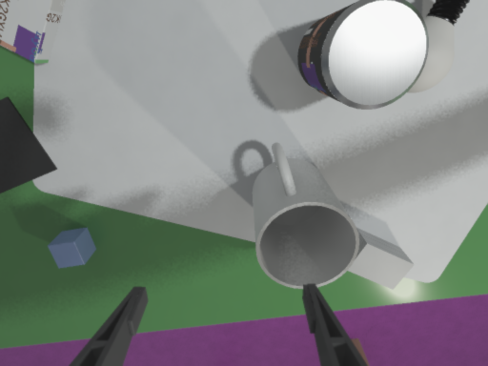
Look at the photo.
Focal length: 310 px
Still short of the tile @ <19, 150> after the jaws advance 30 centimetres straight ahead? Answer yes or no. No.
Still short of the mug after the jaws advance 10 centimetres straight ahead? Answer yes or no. Yes.
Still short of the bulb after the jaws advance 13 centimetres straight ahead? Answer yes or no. Yes.
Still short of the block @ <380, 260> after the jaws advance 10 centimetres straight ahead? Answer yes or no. Yes.
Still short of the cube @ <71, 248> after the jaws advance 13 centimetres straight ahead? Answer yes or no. Yes.
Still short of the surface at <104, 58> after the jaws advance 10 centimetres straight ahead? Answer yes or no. Yes.
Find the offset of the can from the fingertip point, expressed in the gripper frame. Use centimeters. Right by 9.1 centimetres, up by 8.7 centimetres, forward by 13.2 centimetres.
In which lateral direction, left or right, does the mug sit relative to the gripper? Right.
